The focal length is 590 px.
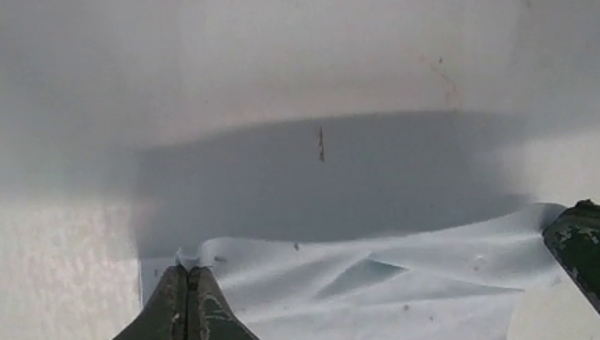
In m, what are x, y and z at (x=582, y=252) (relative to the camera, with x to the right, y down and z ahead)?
(0.073, 0.022, 0.168)

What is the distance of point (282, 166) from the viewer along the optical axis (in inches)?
6.84

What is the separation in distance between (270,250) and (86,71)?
7.6 centimetres

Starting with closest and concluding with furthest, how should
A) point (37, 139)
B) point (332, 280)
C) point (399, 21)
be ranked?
point (37, 139)
point (399, 21)
point (332, 280)

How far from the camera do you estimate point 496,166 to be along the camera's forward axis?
0.200m

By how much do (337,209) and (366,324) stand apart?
0.048 meters

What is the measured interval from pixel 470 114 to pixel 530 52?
24 mm

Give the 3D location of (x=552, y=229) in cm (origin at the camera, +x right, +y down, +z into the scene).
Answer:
(6.9, 1.7, 17.6)

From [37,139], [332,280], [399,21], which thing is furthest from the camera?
[332,280]

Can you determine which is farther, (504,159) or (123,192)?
(504,159)

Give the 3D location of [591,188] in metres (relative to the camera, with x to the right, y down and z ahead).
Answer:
(0.096, 0.007, 0.217)

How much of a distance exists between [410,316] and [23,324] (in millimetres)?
130

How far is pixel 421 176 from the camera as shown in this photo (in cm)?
19.2

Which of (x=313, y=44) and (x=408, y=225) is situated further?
(x=408, y=225)

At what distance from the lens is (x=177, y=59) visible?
0.497 feet

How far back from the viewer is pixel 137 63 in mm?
148

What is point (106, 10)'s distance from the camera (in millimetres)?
141

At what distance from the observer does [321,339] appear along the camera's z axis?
0.667 feet

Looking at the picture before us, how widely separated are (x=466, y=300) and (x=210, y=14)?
0.135 meters

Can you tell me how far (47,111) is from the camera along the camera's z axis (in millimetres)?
144

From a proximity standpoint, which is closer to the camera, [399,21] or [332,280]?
[399,21]

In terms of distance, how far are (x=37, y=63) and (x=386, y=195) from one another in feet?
0.361

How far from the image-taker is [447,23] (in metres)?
0.175
